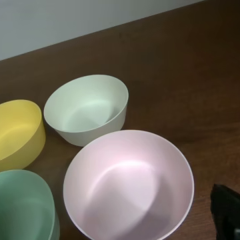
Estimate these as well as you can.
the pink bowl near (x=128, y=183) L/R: Right.
